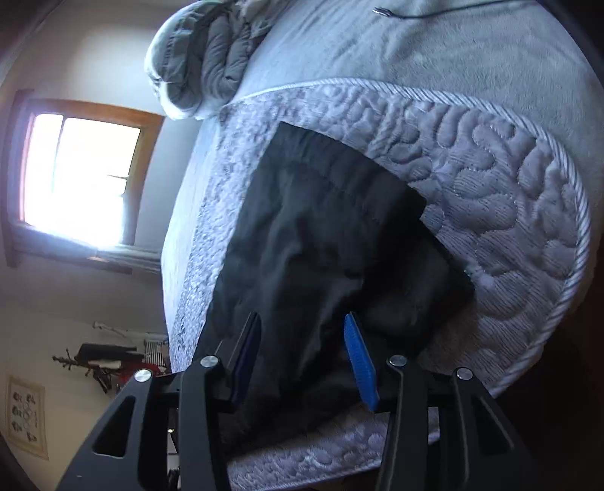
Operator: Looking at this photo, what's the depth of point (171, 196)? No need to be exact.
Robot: From where the picture was taken, point (171, 196) is about 2.0 metres away.
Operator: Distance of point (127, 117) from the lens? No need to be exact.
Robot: Relative to the camera, point (127, 117) sits at a depth of 1.4 metres.
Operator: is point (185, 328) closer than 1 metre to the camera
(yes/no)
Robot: yes
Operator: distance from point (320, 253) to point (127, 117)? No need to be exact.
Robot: The Euclidean distance from point (320, 253) to point (127, 117) measures 2.5 metres.
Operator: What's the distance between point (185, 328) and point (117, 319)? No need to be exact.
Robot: Taking depth into account, point (185, 328) and point (117, 319) are 2.7 metres apart.
